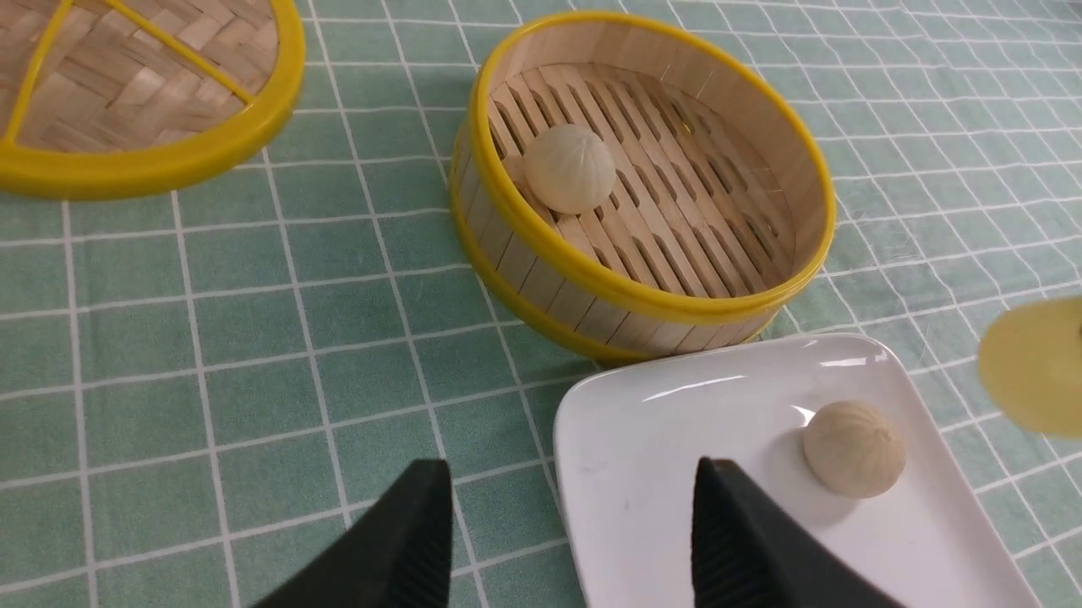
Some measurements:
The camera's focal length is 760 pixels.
**Estimate the basket at (x=666, y=98)'s real width, not how big it looks in the image. A rough figure will do. Tell me briefly.**
The basket at (x=666, y=98): about 0.20 m.

**Seen from the camera, which is farther off, the basket at (x=666, y=98) or the plate at (x=719, y=404)? Answer in a sentence.**
The basket is the more distant one.

**Could you work out the distance between the basket at (x=666, y=98) and the plate at (x=719, y=404)? A rough figure will do. Answer in a sentence.**
I get 0.22 m.

